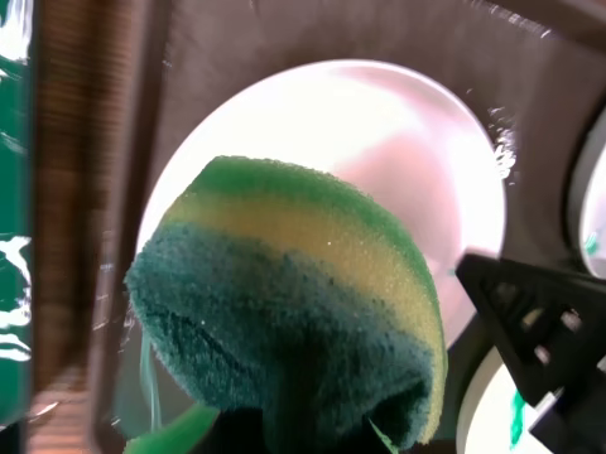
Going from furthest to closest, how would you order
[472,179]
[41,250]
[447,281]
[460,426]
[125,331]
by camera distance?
[460,426]
[447,281]
[472,179]
[125,331]
[41,250]

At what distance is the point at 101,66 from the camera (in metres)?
0.158

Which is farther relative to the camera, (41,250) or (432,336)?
(41,250)

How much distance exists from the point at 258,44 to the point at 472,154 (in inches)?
4.81

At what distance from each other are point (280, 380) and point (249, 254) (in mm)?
22

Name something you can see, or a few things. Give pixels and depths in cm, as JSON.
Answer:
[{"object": "green-and-yellow sponge", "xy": [293, 290], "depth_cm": 6.8}]

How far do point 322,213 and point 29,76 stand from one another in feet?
0.474

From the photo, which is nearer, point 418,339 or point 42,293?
point 418,339

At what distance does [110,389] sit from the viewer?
206 millimetres

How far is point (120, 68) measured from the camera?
161 millimetres

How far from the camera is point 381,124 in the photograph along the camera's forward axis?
19.9 cm

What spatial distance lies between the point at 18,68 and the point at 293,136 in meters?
0.111

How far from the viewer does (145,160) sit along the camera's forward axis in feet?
0.569

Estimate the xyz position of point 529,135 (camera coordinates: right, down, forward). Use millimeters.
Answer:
(127, -51, 231)

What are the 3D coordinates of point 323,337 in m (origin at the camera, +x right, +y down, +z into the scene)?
(0.003, 0.018, 0.068)

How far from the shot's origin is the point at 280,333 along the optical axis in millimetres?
69

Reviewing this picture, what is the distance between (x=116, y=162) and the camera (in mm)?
172

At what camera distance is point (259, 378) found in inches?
2.78
